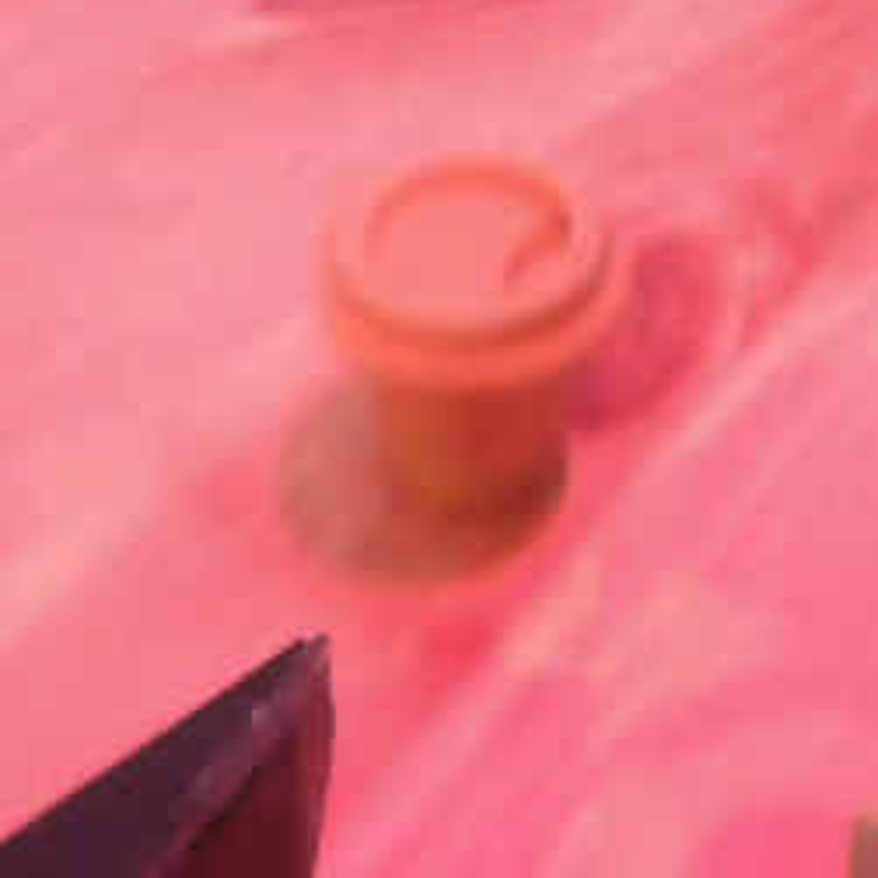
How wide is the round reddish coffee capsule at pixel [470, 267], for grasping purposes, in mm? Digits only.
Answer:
25
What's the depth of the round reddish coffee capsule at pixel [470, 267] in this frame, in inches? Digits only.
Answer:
5.8
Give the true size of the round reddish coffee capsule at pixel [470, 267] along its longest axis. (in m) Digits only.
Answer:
0.037
